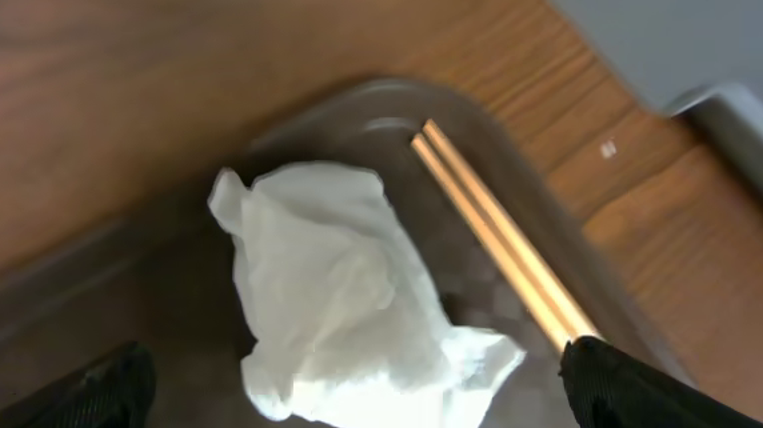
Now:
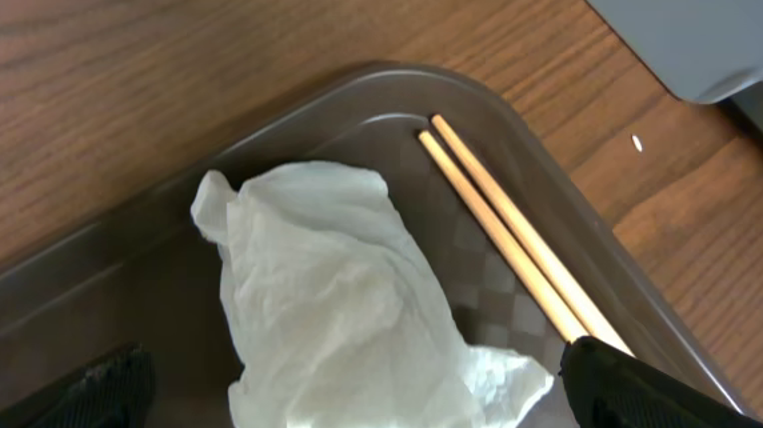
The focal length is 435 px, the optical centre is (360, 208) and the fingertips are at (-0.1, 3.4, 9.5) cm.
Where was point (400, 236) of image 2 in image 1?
[394, 230]
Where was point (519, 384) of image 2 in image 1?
[496, 359]
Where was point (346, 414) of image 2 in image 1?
[345, 382]
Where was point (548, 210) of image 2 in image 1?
[526, 209]
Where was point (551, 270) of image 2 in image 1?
[528, 262]
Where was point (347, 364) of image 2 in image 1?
[346, 340]
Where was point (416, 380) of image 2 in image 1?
[407, 354]
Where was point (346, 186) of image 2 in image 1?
[346, 184]
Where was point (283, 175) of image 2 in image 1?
[290, 175]
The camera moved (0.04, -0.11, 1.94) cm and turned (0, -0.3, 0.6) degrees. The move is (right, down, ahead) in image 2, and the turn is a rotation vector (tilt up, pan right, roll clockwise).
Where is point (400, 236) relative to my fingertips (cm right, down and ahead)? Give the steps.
In image 1: (394, 230)
Lens distortion: small
Without the rotation = (394, 230) rotated by (0, 0.3, -0.6) degrees = (397, 230)
Parallax in y = 230 - 236 = -6 px, too small to triangulate
Estimated depth ~ 14.6 cm
Right of the camera = (x - centre x) * depth / focal length = (400 - 360) * 14.6 / 435 = 1.3 cm
Down from the camera = (y - centre y) * depth / focal length = (236 - 208) * 14.6 / 435 = 0.9 cm
Offset = (right, down, depth) - fingertips = (1.3, 0.9, 14.6) - (-0.1, 3.4, 9.5) = (1.4, -2.5, 5.1) cm
Between the fingers? no
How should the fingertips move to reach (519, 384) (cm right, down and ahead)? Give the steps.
In image 1: (496, 359)
Lens distortion: small
Without the rotation = (496, 359) rotated by (0, 0.3, -0.6) degrees = (500, 358)
Parallax in y = 358 - 384 = -26 px
Pixels from centre = 358 - 208 = 150 px
Depth = (focal length * move down - pixels from centre * move ahead) / parallax = (435 * (-0.11) - 150 * 1.94) / (-26) = (-47.85 - 291) / (-26) = -338.85 / (-26) = 13.0 cm
Right of the camera = (x - centre x) * depth / focal length = (519 - 360) * 13.0 / 435 = 4.8 cm
Down from the camera = (y - centre y) * depth / focal length = (384 - 208) * 13.0 / 435 = 5.3 cm
Offset = (right, down, depth) - fingertips = (4.8, 5.3, 13.0) - (-0.1, 3.4, 9.5) = (4.9, 1.9, 3.5) cm
Between the fingers? no
